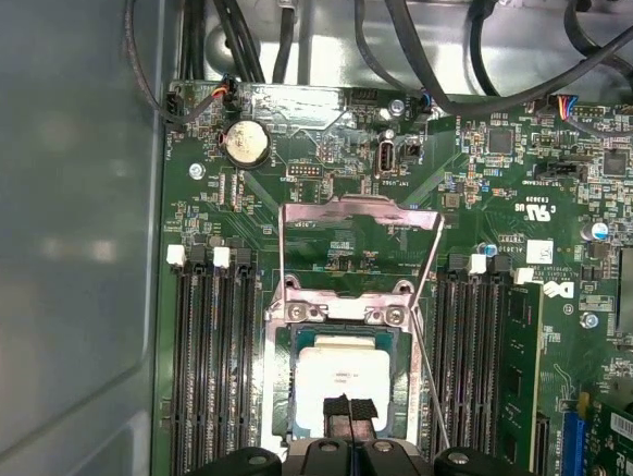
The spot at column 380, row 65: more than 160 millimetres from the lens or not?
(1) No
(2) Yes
(2) Yes
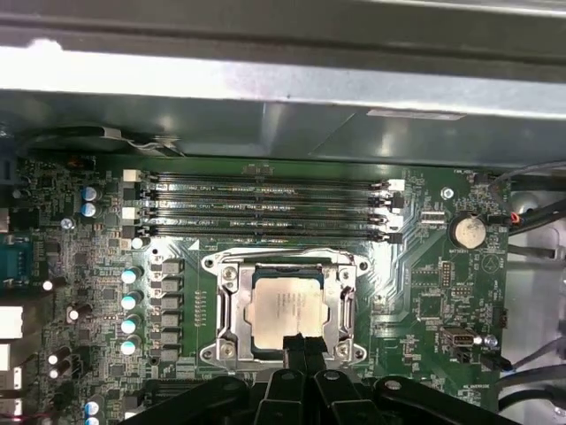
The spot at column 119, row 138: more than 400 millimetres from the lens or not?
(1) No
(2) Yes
(1) No
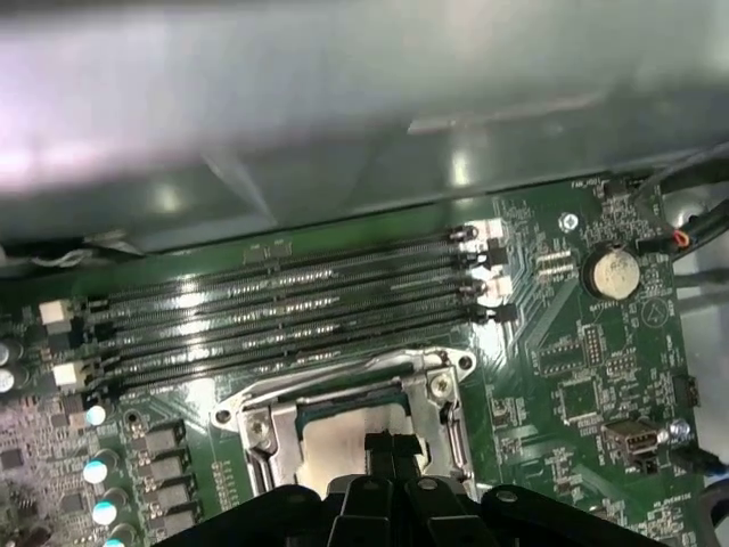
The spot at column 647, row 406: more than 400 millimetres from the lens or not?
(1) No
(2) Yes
(1) No
